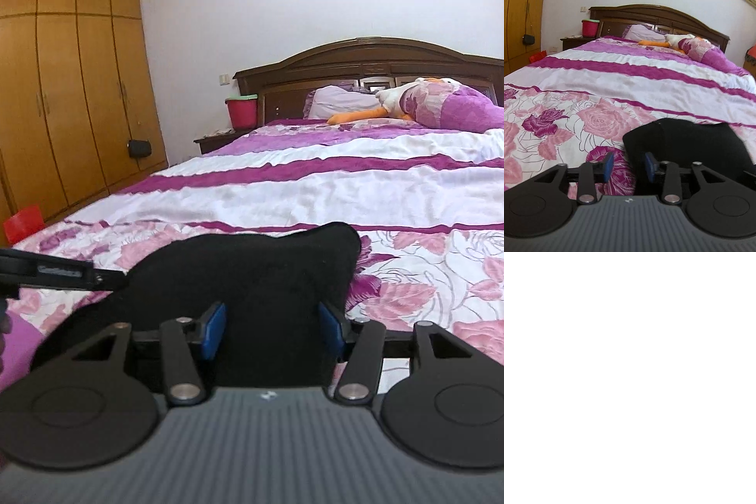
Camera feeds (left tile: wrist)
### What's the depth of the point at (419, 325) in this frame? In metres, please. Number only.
0.082

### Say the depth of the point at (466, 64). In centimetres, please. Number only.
126.7

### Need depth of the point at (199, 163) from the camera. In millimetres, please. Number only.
1050

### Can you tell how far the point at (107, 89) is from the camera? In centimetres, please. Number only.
190.5

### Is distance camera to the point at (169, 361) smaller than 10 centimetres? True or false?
True.

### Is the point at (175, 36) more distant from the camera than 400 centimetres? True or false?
False.

